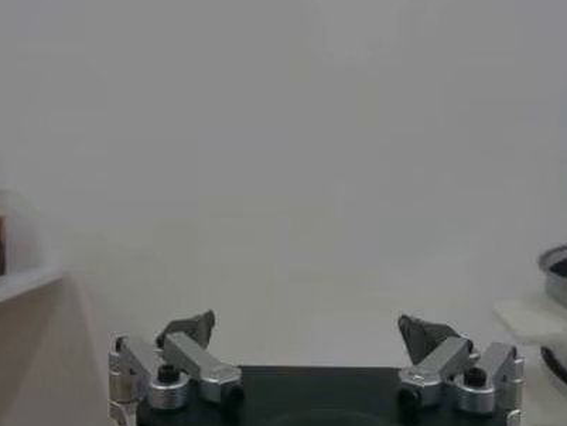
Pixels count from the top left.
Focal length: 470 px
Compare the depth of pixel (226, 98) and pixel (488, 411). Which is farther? Looks like pixel (226, 98).
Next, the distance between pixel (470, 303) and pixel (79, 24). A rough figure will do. Looks like 28 in.
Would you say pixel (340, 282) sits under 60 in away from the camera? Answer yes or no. yes
